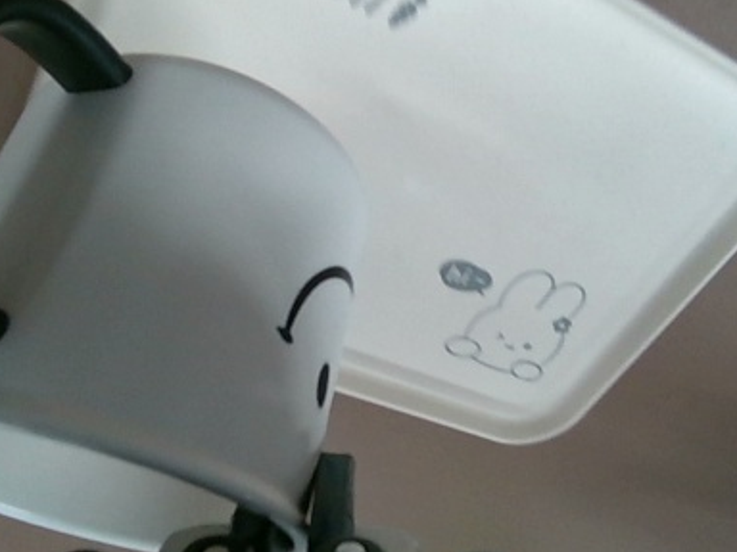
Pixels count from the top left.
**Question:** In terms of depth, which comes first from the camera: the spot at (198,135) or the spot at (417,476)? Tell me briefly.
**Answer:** Closer: the spot at (198,135)

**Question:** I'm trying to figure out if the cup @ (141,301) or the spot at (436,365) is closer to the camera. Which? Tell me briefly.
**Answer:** The cup @ (141,301) is nearer.

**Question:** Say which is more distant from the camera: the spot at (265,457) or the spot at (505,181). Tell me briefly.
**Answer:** The spot at (505,181), by depth.

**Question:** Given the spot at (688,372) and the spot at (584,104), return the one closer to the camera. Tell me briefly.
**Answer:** The closer one is the spot at (584,104).

